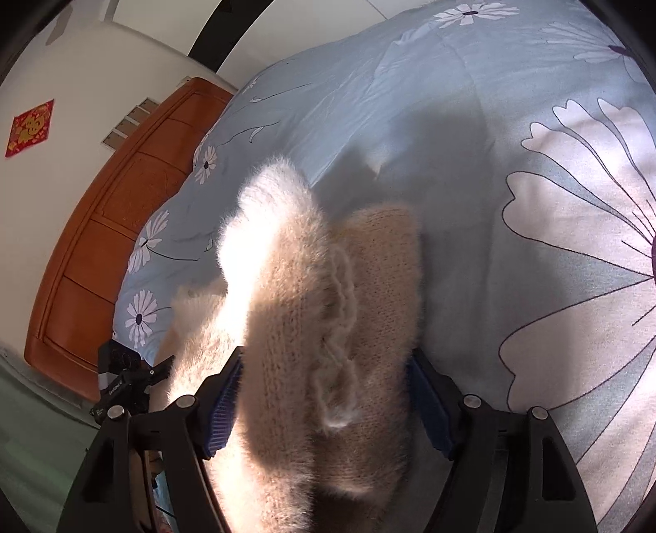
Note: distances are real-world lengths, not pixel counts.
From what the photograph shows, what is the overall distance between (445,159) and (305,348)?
0.151 meters

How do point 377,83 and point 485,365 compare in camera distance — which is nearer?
point 485,365

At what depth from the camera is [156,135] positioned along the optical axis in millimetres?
932

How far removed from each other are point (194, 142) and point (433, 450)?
1.369 meters

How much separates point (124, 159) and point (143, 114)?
41.8cm

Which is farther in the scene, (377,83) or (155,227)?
(155,227)

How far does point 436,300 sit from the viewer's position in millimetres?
113

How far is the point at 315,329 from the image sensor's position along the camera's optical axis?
3.56 inches

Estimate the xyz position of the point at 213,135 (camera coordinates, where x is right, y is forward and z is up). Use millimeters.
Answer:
(-440, 836, 519)

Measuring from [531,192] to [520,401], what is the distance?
9.7 centimetres

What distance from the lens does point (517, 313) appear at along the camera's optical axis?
81 mm

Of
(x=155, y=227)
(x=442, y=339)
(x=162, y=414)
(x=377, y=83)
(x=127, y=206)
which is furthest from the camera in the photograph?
(x=127, y=206)

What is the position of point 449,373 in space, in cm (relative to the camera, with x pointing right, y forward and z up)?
(5.1, 9.1, -4.4)

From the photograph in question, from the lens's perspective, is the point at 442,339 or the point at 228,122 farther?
the point at 228,122

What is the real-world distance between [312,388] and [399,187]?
148mm

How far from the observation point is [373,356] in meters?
0.095

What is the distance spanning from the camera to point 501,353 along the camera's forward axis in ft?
0.259

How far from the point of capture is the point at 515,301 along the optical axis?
3.30 inches

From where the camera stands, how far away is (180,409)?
62 mm

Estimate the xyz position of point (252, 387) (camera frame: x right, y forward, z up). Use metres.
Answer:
(-0.027, 0.082, -0.043)

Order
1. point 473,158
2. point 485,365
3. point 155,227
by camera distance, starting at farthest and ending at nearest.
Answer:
point 155,227 > point 473,158 > point 485,365

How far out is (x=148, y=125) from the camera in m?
0.918
